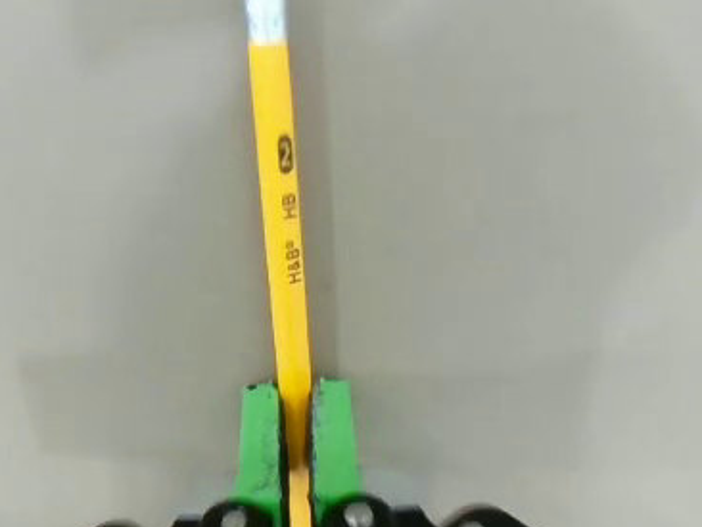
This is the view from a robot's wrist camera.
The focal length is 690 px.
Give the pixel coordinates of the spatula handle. I can't see the spatula handle here.
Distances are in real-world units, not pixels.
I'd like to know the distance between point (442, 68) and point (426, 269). 41 mm
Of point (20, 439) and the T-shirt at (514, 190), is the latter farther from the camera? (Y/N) I can't see the T-shirt here.
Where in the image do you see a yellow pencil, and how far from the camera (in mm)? (288, 221), 130 mm
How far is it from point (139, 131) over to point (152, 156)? 6 mm
